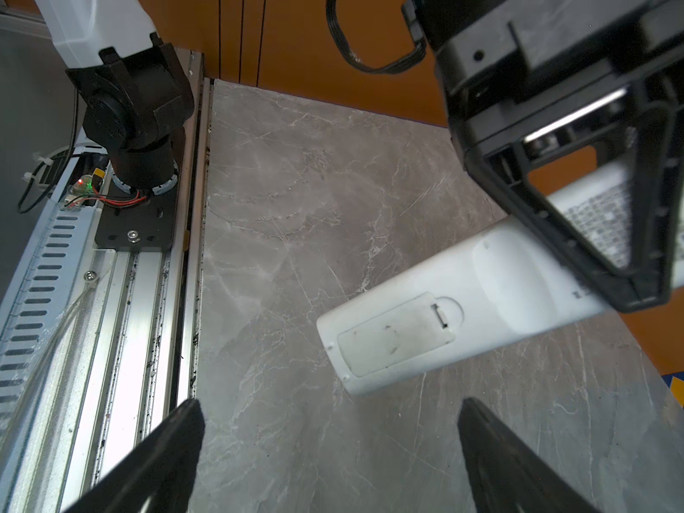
| sensor-to-spot at x=11, y=327 distance | 9.4 inches |
| range to the spot at x=31, y=47 | 15.6 inches |
| the spot at x=136, y=454 camera range | 2.7 inches |
| the spot at x=629, y=191 depth (from camera) | 4.2 inches |
| camera-to-spot at x=44, y=177 distance | 12.2 inches |
| depth order the spot at x=440, y=279 vs the spot at x=217, y=102 - farther | the spot at x=217, y=102 |
